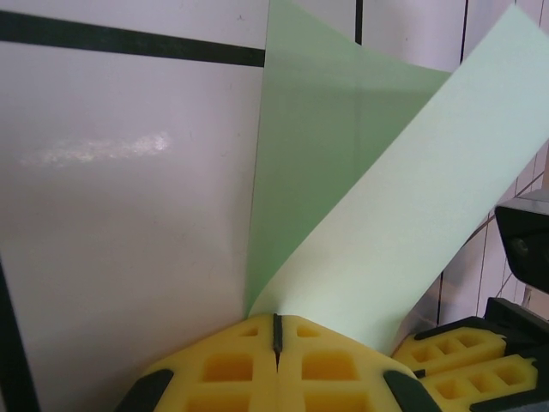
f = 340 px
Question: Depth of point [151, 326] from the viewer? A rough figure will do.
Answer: approx. 7cm

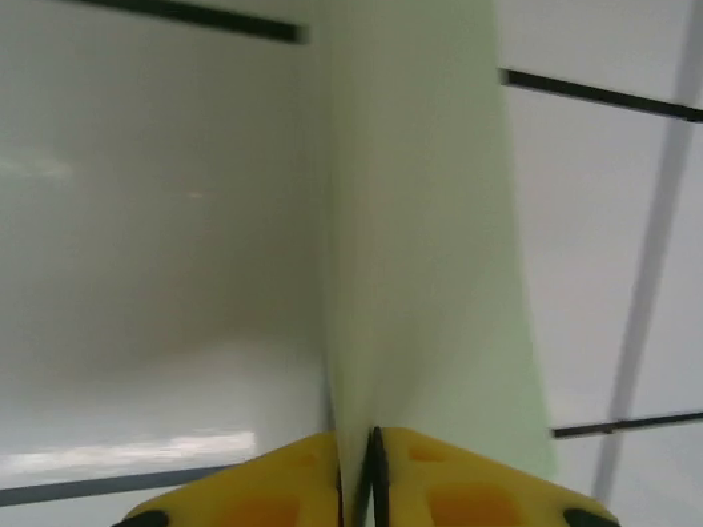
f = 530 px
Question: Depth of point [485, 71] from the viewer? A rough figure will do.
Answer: approx. 13cm

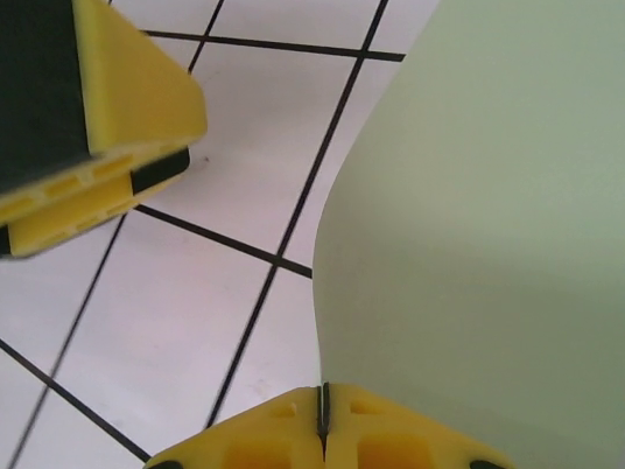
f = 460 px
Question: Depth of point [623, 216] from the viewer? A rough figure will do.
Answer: approx. 14cm

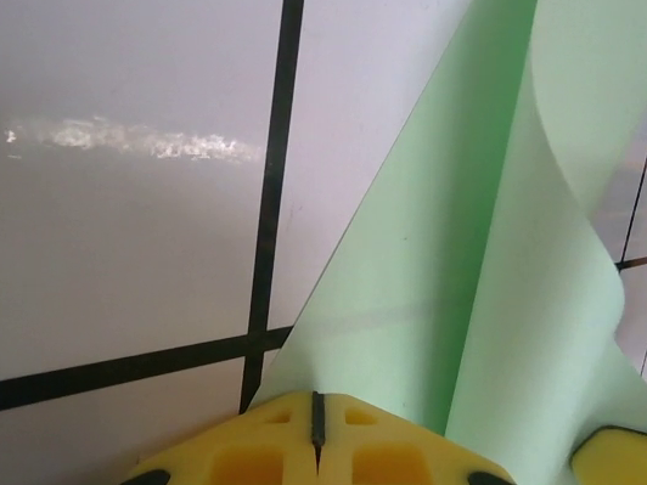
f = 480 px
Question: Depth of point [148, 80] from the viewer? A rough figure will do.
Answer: approx. 6cm

